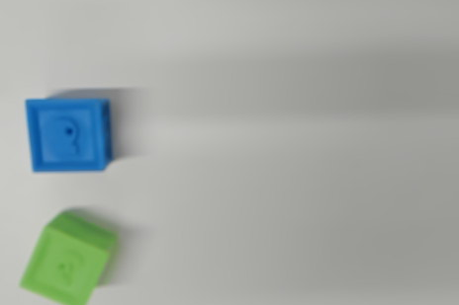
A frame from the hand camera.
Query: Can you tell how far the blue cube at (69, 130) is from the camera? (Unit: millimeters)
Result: Approximately 374 mm.
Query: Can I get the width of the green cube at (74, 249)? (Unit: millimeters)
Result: About 54 mm, judging by the image.
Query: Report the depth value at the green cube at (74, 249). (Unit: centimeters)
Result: About 39.2 cm.
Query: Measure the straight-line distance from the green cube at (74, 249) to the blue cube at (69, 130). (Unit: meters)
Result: Roughly 0.092 m.
